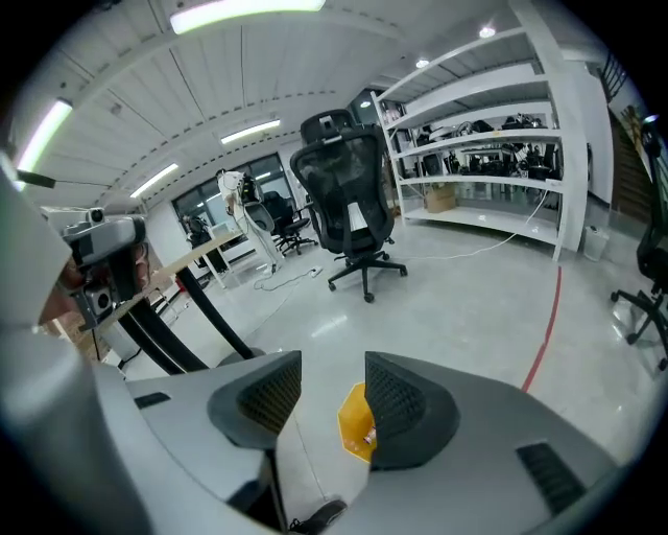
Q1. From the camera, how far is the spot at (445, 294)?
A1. Its depth is about 879 mm.

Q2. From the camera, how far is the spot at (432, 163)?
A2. Its depth is about 2326 mm.

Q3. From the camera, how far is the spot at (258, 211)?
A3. Its depth is about 1957 mm.

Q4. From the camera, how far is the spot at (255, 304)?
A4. Its depth is about 1512 mm.

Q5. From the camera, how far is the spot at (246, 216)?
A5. Its depth is about 1821 mm.

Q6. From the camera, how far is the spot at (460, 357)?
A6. Its depth is about 535 mm.

